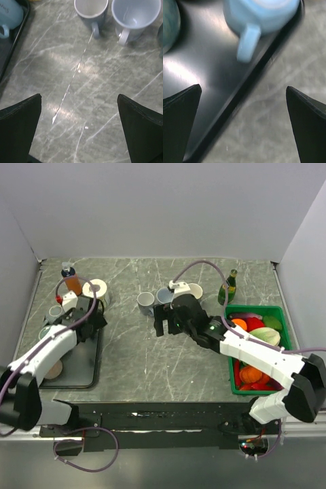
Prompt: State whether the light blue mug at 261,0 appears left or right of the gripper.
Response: Right

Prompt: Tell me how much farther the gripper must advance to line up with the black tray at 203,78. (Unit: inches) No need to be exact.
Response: 2 inches

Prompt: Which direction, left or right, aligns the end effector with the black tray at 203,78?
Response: Left

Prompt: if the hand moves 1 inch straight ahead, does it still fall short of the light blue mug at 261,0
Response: Yes

